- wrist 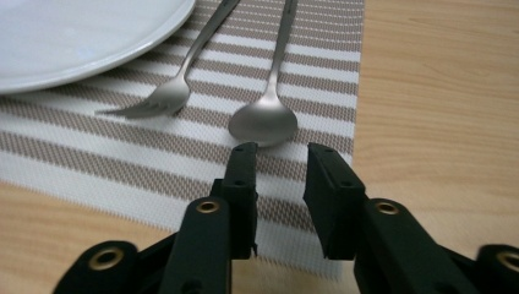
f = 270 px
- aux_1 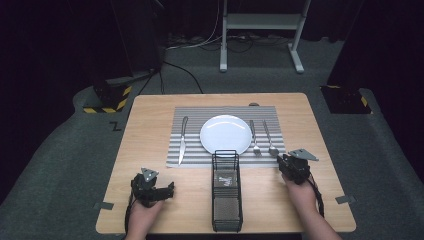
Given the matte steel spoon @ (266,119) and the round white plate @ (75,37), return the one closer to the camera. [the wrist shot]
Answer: matte steel spoon
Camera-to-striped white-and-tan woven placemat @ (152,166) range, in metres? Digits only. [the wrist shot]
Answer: 0.133
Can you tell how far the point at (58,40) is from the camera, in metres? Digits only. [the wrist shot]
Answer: 0.195
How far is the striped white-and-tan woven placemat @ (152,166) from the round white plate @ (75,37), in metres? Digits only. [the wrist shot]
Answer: 0.140
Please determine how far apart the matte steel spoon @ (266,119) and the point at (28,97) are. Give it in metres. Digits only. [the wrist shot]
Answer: 0.148
